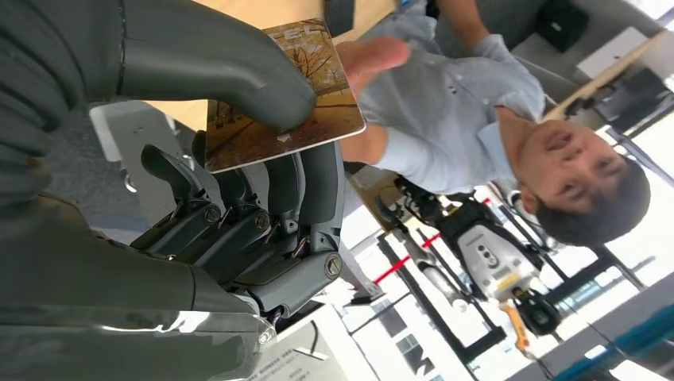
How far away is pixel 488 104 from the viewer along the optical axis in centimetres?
66.2

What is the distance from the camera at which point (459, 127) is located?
66.3 centimetres

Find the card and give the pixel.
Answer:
(335, 116)
